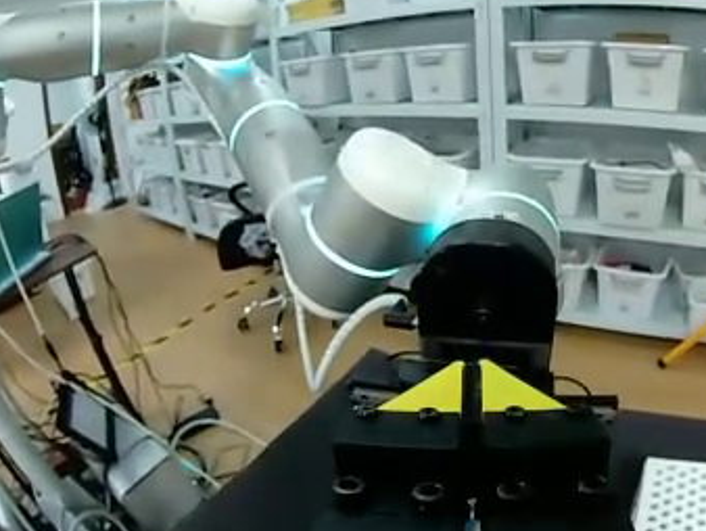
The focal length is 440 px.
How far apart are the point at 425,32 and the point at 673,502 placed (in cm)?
216.2

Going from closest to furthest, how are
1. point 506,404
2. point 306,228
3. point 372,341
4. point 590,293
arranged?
point 506,404 → point 306,228 → point 590,293 → point 372,341

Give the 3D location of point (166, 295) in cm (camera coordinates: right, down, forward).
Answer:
(-119.0, 21.6, 260.5)

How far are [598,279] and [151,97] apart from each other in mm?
3461

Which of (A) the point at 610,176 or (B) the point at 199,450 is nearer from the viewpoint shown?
(A) the point at 610,176

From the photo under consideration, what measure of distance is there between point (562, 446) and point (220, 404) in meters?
1.81

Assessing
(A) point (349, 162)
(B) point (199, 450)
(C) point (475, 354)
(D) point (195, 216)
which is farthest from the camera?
(D) point (195, 216)

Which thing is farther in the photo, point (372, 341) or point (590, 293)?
point (372, 341)

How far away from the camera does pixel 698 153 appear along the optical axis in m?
1.31

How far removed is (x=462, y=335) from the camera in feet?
0.67

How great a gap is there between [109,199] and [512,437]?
573.4 centimetres

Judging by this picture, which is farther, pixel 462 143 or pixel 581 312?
pixel 462 143

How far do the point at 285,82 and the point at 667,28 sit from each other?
5.992 feet

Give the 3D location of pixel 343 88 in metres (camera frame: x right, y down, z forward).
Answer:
(-0.070, -0.809, 1.946)

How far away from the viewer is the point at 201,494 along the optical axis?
1124 millimetres

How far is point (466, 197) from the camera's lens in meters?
0.35

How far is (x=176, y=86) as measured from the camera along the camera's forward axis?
2.85 m

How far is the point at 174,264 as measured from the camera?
119.36 inches

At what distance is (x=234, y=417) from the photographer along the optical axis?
1617mm

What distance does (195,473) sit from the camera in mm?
1179

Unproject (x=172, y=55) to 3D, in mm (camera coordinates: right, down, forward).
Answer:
(-263, -265, 518)

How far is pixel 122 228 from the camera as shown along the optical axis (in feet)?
13.18

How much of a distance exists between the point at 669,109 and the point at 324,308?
1350 millimetres
